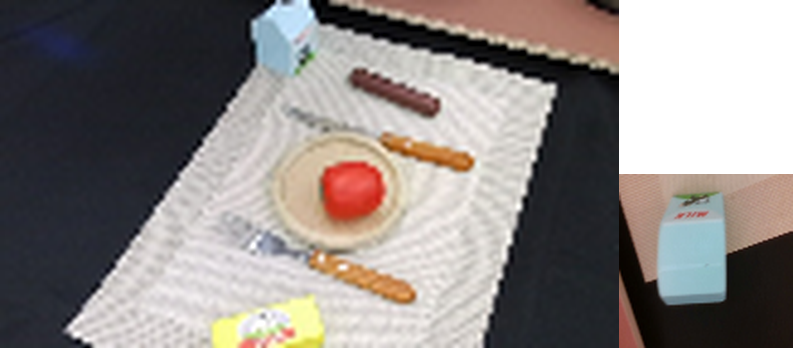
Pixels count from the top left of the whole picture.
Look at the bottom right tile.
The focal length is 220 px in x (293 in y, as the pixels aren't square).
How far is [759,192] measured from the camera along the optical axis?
0.217 metres

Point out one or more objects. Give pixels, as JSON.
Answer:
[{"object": "milk carton", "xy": [693, 248]}]

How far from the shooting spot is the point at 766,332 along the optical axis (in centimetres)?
26.7

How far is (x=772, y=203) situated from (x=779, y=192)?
1.0cm

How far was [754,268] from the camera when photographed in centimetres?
24.2

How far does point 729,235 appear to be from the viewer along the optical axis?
22.9cm

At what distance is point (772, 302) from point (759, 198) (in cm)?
9.3

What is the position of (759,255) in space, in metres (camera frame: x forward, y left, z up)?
(0.238, -0.059, 0.004)

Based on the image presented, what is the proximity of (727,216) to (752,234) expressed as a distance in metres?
0.030

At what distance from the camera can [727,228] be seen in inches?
8.94

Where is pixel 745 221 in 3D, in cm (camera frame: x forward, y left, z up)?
(22.5, -4.1, 3.1)

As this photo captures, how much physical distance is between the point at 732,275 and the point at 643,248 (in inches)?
3.95

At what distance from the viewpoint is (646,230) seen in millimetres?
229

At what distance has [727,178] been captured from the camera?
213 mm

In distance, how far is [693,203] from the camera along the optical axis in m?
0.196
